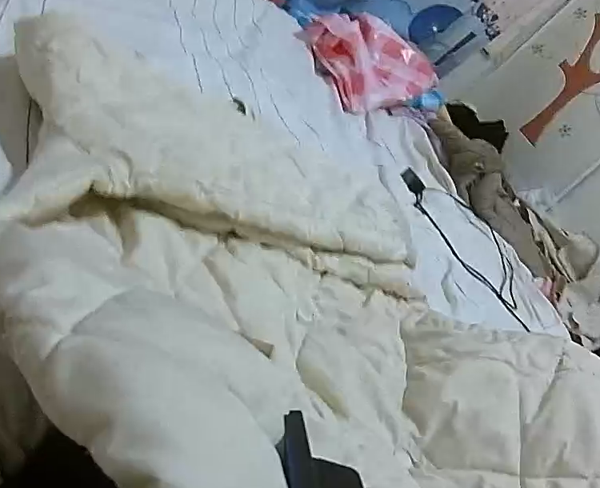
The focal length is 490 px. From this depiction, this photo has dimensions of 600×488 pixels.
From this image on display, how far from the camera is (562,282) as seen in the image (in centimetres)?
128.8

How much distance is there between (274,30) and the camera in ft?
3.585

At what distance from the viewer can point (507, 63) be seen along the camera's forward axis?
1899 millimetres

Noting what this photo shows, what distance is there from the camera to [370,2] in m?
1.384

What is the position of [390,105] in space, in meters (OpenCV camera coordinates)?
(0.246, -0.374, 1.281)

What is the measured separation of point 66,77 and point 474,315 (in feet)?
2.362

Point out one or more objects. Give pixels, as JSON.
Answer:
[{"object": "coat", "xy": [218, 283]}]

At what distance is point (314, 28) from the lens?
1150 millimetres

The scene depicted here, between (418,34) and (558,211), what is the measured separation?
32.11 inches

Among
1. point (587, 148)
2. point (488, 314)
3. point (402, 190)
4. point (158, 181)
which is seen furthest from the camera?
point (587, 148)

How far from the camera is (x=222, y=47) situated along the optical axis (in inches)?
34.28

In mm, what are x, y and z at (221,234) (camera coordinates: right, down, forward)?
(-54, -7, 341)

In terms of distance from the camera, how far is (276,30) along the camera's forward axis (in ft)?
3.608

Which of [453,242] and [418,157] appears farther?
[418,157]

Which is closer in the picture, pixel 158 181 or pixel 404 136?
pixel 158 181

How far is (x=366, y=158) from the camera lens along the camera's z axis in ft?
3.223

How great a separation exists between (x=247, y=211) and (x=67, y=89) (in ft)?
0.518

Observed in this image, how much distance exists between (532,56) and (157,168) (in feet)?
6.609
